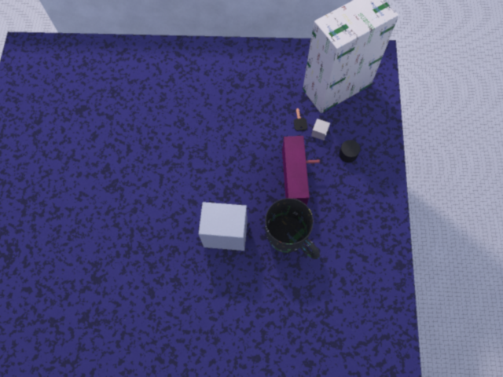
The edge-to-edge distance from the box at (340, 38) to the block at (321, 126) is 0.028 metres.
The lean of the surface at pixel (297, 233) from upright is 90°.
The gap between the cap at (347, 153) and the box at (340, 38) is 0.085 metres.
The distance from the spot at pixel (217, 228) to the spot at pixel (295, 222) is 0.166 metres.
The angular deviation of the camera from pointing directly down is 21°.
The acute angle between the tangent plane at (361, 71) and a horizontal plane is 90°.
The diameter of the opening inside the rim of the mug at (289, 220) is 0.078 metres.
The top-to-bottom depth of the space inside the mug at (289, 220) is 0.083 metres.
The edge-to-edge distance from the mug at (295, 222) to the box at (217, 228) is 0.033 metres.
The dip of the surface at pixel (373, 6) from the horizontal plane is 0°.
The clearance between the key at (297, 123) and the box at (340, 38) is 0.033 metres.
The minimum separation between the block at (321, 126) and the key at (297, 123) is 0.013 metres.
